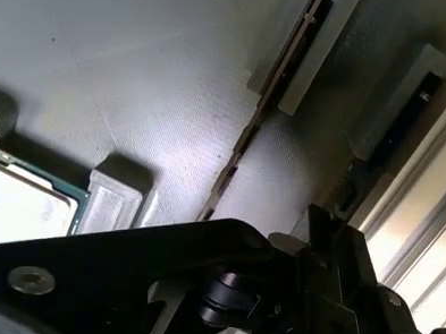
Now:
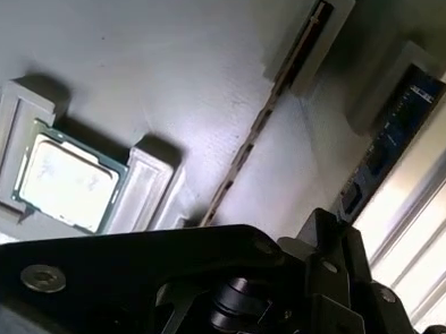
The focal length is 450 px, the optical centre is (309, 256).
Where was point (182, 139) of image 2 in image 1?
[153, 159]
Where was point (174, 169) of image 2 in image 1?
[144, 194]
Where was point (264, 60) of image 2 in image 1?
[249, 68]
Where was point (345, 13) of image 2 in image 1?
[348, 9]
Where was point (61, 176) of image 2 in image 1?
[8, 203]
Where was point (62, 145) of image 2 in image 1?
[8, 168]
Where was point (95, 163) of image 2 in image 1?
[49, 189]
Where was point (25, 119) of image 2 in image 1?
out of view
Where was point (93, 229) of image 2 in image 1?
hidden
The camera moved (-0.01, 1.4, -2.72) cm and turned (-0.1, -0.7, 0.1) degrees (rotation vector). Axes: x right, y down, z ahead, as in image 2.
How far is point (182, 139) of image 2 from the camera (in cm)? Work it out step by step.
Match in image 1: (153, 159)
Lens distortion: small
Without the rotation = (153, 159) rotated by (0.1, 0.7, -0.1) degrees = (159, 159)
Disparity in x = 159 - 182 = -23 px
Pixels from centre = 159 - 309 = -150 px
Depth = (focal length × move right - pixels from centre × move ahead) / disparity = (450 × (-0.01) - (-150) × (-2.72)) / (-23) = (-4.5 - 408) / (-23) = -412.5 / (-23) = 17.9 cm
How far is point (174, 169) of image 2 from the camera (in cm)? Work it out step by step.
Match in image 1: (144, 194)
Lens distortion: small
Without the rotation = (144, 194) rotated by (0.1, 0.7, -0.1) degrees = (150, 194)
Disparity in y = 194 - 169 = 25 px
Pixels from centre = 194 - 256 = -62 px
Depth = (focal length × move down - pixels from centre × move ahead) / disparity = (450 × 1.4 - (-62) × (-2.72)) / 25 = (630 - 168.64) / 25 = 461.36 / 25 = 18.5 cm
